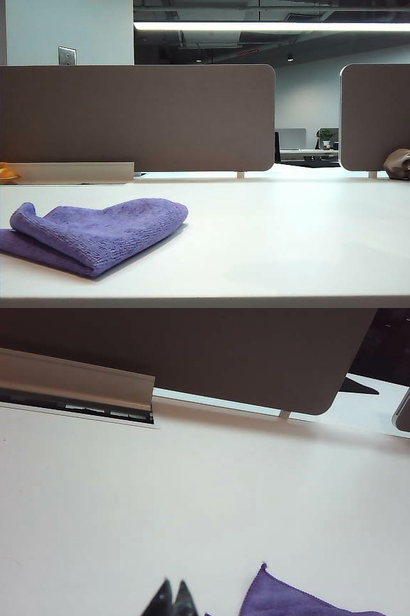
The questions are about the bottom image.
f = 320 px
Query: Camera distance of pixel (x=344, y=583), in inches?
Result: approximately 13.5 in
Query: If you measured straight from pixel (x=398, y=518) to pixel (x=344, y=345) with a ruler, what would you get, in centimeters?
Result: approximately 37.7 cm
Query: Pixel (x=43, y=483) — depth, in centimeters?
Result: approximately 36.0 cm
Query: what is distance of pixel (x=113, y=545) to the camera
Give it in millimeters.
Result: approximately 309 mm
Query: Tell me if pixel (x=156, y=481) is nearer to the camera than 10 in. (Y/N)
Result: N
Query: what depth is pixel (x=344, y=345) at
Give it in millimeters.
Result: approximately 677 mm
